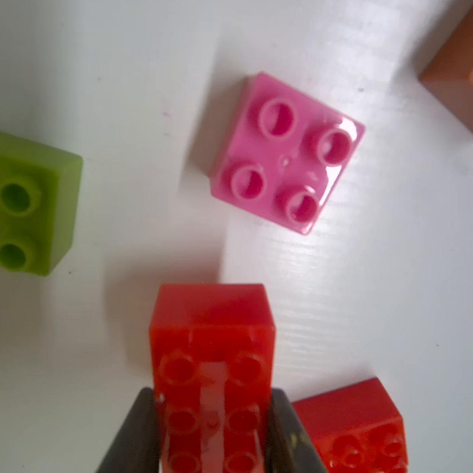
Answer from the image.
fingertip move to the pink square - right: 2.1 centimeters, up: 7.0 centimeters and forward: 2.2 centimeters
